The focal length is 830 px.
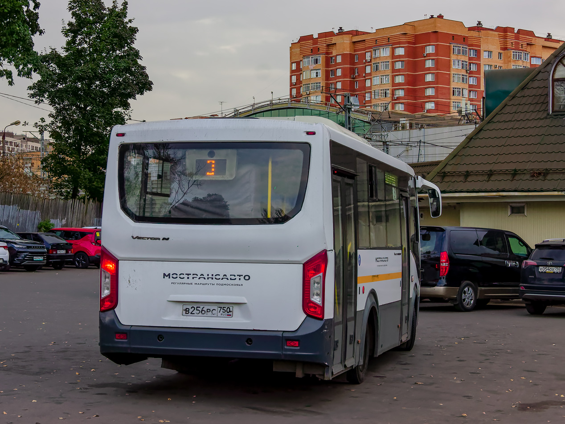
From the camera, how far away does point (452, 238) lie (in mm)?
18843

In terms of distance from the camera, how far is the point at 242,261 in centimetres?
779

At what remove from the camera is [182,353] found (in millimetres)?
7862

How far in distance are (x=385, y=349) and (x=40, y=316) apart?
861 cm

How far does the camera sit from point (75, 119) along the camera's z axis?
48.8 m

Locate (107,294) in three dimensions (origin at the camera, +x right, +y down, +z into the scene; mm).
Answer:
(-1719, 812, 8132)

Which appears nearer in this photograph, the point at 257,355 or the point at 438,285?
the point at 257,355

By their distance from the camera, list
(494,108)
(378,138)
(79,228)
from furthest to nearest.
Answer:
1. (378,138)
2. (79,228)
3. (494,108)

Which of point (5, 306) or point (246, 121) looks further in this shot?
point (5, 306)

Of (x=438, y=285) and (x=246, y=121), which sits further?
(x=438, y=285)

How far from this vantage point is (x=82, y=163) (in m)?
49.4

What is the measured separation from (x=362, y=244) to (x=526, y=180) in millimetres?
16561

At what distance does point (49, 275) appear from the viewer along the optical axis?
32.2 meters

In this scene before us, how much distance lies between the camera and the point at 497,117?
1051 inches

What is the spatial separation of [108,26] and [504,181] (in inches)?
1224

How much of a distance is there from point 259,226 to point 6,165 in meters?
68.1

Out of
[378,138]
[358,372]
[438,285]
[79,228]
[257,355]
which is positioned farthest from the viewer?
[378,138]

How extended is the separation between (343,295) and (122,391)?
252cm

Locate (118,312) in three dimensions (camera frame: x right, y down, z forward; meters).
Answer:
(-1.59, 0.98, 8.05)

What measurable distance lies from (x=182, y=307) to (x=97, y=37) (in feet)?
144

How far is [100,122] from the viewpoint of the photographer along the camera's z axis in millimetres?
48772

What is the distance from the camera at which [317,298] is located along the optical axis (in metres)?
7.65

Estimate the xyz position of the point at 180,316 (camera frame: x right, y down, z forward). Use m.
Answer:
(-0.97, 0.99, 7.92)
